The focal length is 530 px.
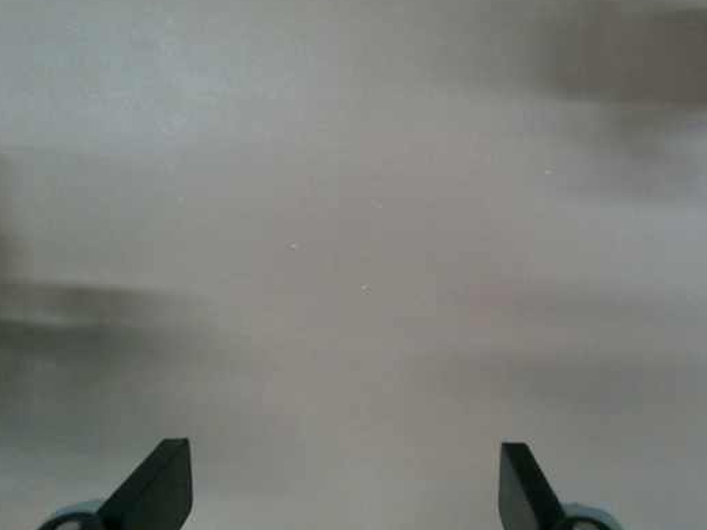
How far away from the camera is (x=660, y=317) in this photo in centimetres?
56.9

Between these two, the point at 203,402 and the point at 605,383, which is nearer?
the point at 605,383

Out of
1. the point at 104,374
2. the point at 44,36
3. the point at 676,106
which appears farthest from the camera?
the point at 104,374

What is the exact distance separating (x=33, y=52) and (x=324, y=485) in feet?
1.894

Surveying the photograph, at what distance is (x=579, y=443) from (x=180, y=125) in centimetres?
57.8

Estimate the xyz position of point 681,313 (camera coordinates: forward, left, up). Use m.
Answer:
(0.567, -0.369, -0.054)

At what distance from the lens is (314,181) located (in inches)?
22.35

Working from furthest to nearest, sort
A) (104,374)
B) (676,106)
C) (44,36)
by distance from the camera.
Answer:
(104,374) > (44,36) > (676,106)

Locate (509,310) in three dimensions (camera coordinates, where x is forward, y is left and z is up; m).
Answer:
(0.580, -0.175, -0.051)

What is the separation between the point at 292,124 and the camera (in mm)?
558

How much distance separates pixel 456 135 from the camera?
0.548 m

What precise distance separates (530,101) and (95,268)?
20.01 inches

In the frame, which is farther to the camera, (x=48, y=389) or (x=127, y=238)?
(x=48, y=389)

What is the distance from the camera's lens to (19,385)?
0.640 m

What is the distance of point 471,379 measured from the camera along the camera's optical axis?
1.966ft

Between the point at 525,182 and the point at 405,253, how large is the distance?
0.488ft

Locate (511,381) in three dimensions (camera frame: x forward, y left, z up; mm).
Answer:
(596, -183, -134)

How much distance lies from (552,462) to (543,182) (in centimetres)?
33.2

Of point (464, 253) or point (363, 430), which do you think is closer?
point (464, 253)

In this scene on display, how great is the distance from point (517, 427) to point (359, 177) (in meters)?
0.343

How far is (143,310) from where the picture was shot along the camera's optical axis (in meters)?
0.611

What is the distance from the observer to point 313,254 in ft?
1.914

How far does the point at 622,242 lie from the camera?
1.825 feet
